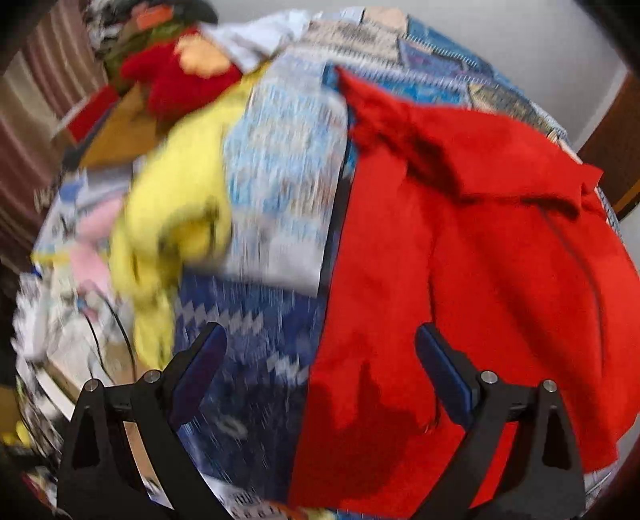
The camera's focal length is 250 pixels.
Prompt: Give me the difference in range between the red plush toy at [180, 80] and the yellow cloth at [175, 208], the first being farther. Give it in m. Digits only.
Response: 0.130

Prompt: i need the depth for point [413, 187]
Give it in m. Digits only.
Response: 0.257

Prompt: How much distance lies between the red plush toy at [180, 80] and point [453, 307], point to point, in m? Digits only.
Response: 0.481

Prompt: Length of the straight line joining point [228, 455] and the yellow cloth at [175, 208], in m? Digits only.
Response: 0.200

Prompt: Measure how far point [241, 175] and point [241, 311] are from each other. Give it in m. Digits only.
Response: 0.106

